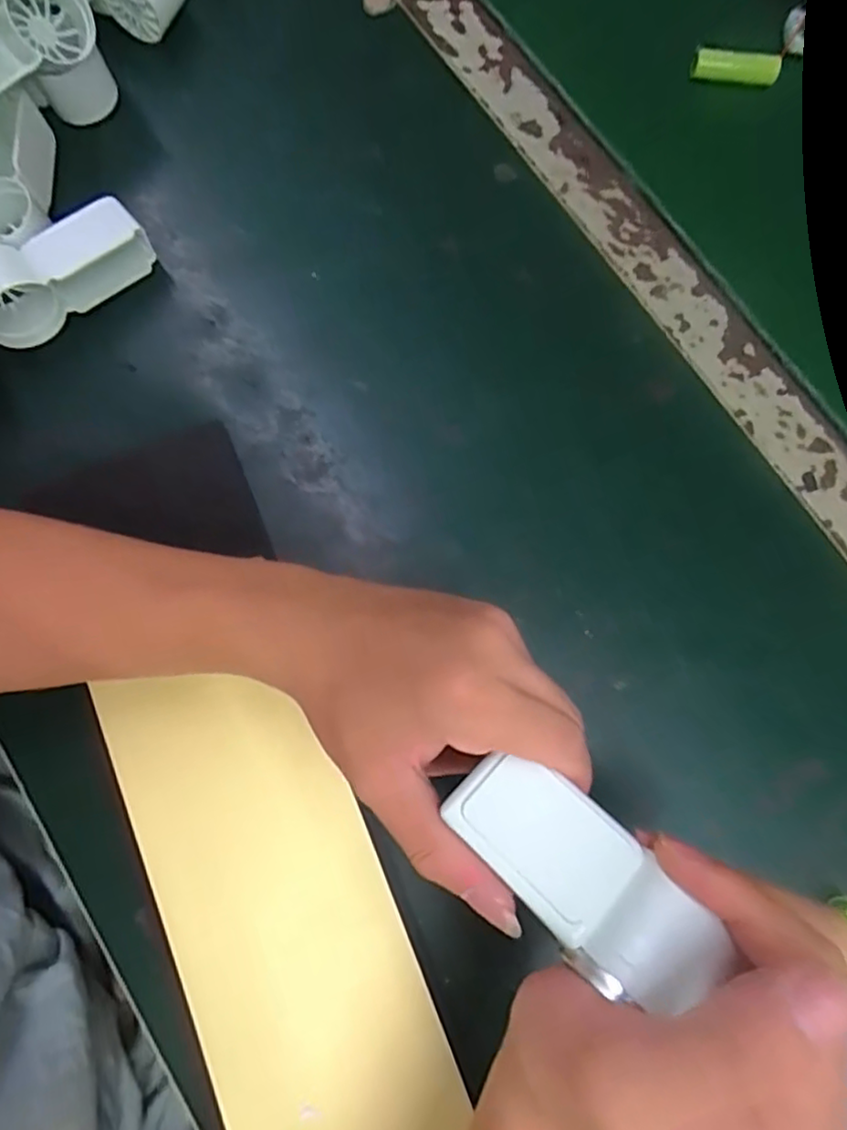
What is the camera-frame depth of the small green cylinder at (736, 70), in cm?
38.8
